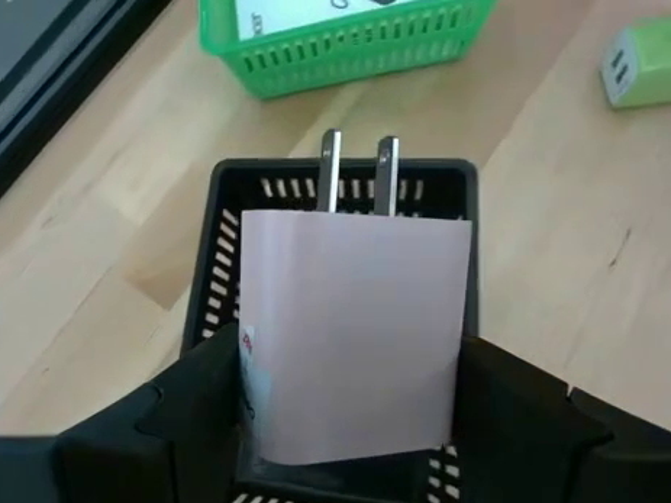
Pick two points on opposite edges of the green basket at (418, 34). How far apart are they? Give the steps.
True size ≈ 14.1 cm
Opposite edges: (205, 48), (467, 48)
Size in pixels = 467 − 205 = 262 px
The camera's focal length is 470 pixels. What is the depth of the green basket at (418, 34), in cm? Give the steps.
Depth = focal length × true size ÷ size in pixels = 470 × 14.1 ÷ 262 = 25.3 cm
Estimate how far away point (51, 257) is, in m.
0.262
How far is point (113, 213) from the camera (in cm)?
26.5
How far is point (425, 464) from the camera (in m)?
0.191
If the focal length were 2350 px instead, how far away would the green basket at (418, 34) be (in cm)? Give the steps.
Depth = focal length × true size ÷ size in pixels = 2350 × 14.1 ÷ 262 = 126.5 cm
